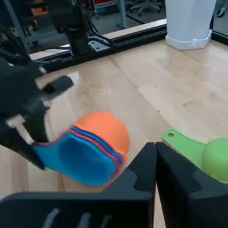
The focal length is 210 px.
more remote of the surface at (146, 50) and the surface at (30, 9): The surface at (30, 9)
distance from camera to the surface at (82, 177): 9.7 in
nearer of the surface at (84, 56) and the surface at (202, 78): The surface at (202, 78)
d(the surface at (30, 9), the surface at (196, 48)): 115.1 in
